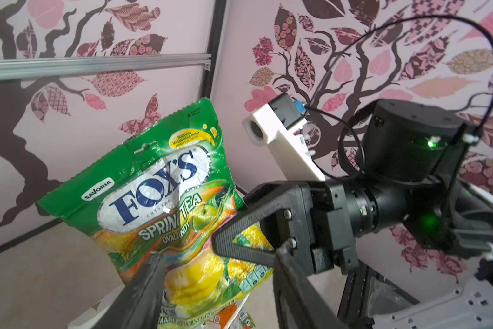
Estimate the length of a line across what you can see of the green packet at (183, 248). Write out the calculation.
Physical size ≈ 14.2 cm
Edges: (120, 145), (220, 309)
Size in pixels = √((220 - 120)² + (309 - 145)²) = 192 px
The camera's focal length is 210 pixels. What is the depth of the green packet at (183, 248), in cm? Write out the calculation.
Distance from the camera = focal length · physical size / size in pixels = 210 · 14.2 / 192 = 15.5 cm
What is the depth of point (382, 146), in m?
0.188
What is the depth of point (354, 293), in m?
0.609
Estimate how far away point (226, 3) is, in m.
0.764
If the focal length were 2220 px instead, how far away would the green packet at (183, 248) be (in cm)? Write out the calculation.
Distance from the camera = focal length · physical size / size in pixels = 2220 · 14.2 / 192 = 164.2 cm
